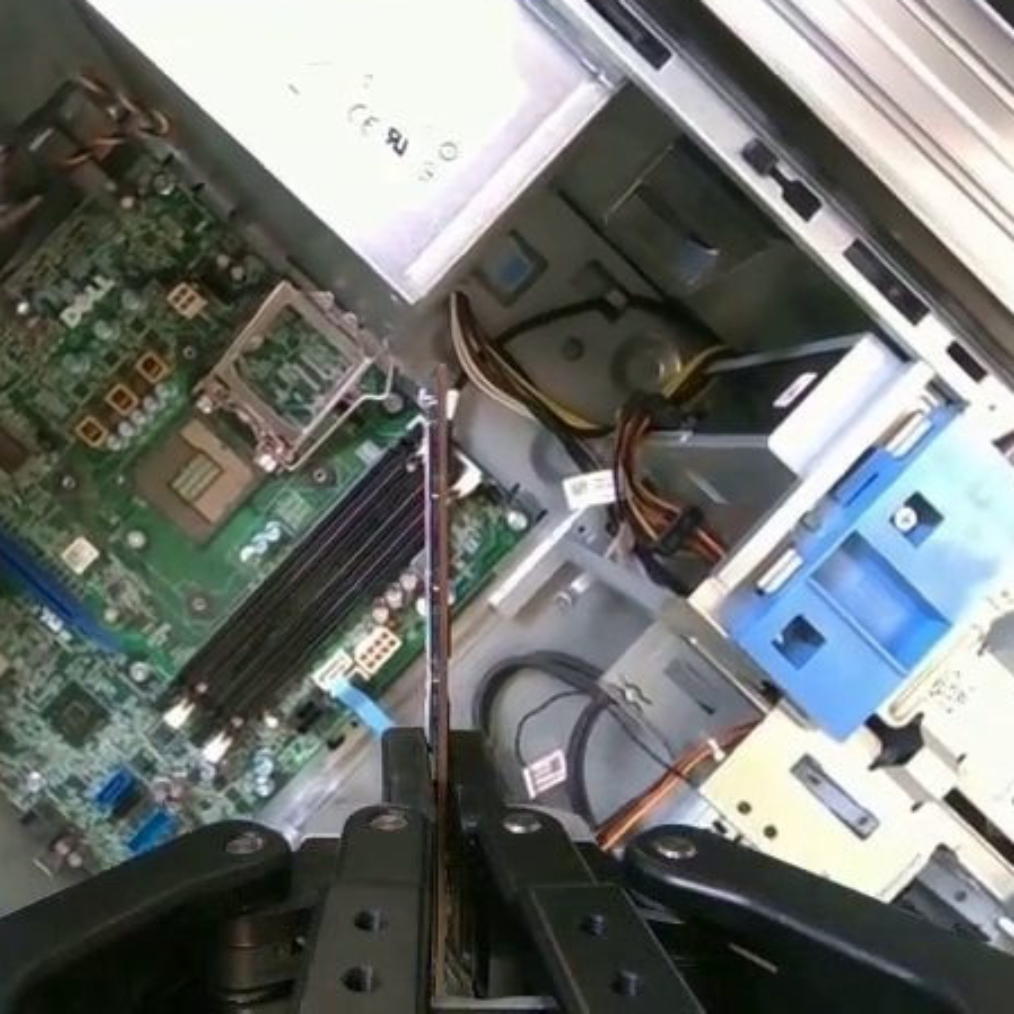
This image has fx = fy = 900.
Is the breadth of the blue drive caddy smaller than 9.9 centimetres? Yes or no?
Yes.
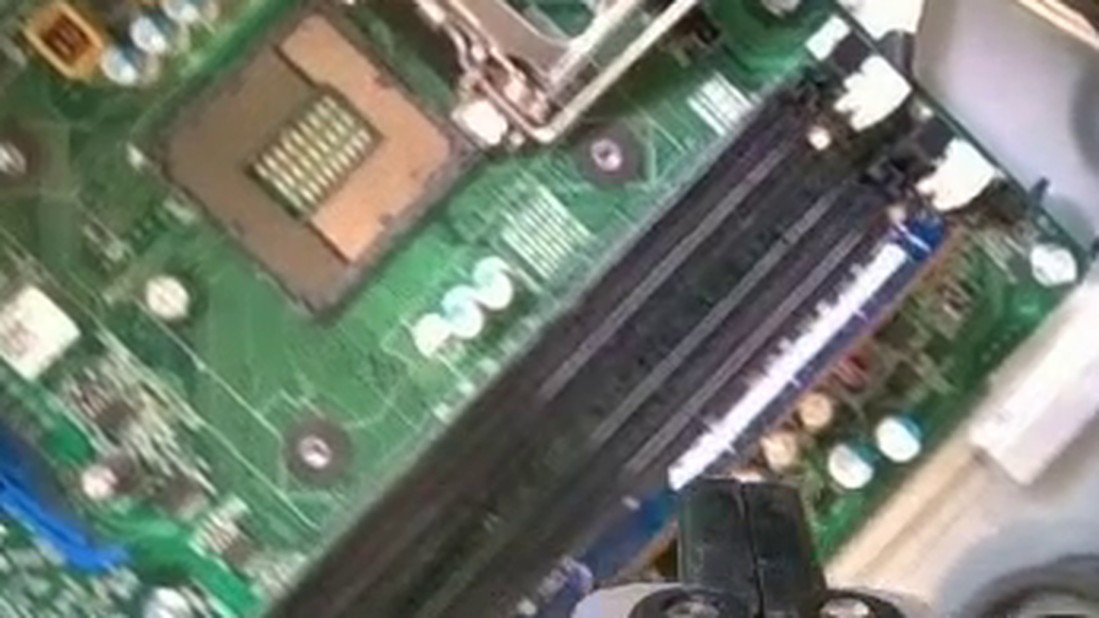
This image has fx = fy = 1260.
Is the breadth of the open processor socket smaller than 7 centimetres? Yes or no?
Yes.
